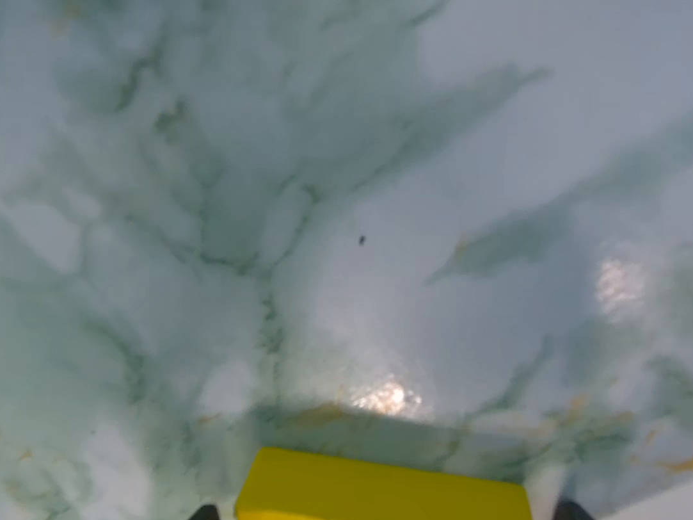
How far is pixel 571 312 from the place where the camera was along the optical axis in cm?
7.3

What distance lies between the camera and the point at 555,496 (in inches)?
3.44

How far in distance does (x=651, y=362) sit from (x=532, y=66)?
0.054 metres

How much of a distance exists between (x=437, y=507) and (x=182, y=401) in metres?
0.056

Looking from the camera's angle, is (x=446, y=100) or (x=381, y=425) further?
(x=381, y=425)

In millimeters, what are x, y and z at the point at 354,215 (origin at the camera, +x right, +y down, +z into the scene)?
(2, -7, 72)

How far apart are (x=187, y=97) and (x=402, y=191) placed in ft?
0.119

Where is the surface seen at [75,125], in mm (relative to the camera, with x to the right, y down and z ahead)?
(-44, -20, 74)

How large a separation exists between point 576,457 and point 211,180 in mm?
86

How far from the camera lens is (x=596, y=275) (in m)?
0.070

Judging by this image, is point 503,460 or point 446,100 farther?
point 503,460

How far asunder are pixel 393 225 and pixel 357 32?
1.07 inches

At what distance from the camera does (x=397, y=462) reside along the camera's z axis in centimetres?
9.0

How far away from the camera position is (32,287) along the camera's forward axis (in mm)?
87

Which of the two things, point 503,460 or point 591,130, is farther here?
point 503,460

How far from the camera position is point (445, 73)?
0.063m

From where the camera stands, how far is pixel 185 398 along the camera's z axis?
0.091 m

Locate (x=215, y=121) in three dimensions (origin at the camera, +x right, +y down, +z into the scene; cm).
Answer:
(-2.0, -2.0, 7.0)

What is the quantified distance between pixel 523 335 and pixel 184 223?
63 millimetres

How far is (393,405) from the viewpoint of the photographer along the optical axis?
0.277ft

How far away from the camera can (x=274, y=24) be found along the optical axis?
64mm
